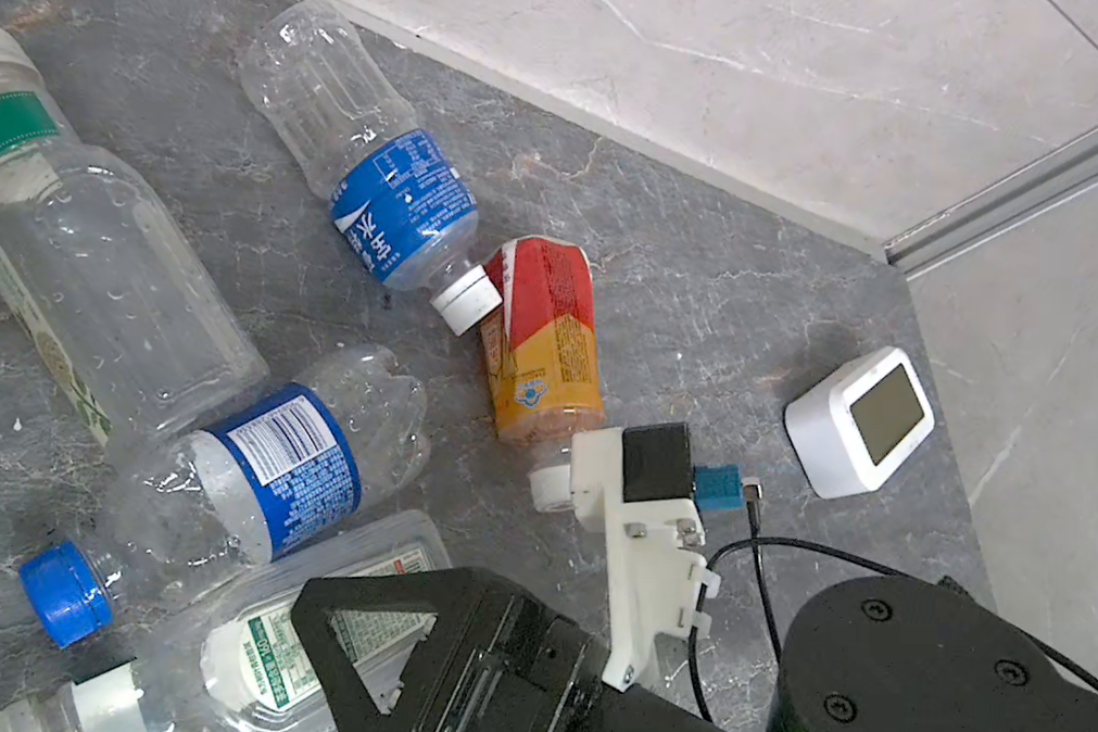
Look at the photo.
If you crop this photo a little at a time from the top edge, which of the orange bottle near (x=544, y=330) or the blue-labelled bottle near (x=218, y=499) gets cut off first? the orange bottle
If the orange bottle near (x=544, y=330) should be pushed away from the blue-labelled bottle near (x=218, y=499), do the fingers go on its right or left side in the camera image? left
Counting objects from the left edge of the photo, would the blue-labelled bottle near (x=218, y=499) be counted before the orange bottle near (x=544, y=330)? yes
